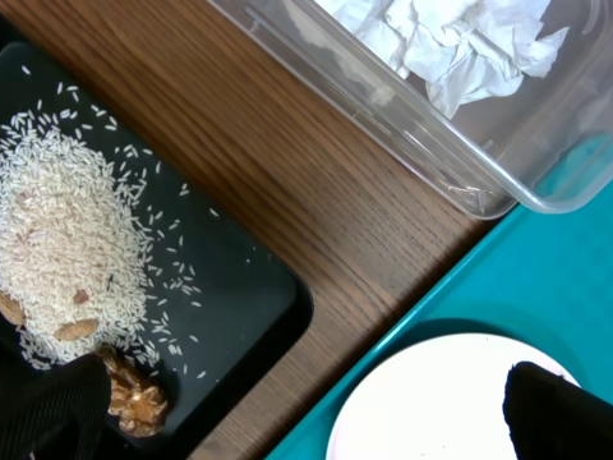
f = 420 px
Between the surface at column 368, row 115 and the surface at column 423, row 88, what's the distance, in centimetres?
around 3.8 cm

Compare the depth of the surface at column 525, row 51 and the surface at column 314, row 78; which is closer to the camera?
the surface at column 525, row 51

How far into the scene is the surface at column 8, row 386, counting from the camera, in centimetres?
around 27.1 cm

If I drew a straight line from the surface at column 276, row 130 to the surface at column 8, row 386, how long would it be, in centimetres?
around 24.4 cm

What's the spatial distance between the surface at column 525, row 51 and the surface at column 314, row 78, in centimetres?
around 12.3 cm

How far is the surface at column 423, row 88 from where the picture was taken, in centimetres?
around 25.3 cm

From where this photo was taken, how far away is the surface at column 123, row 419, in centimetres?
around 27.2 cm

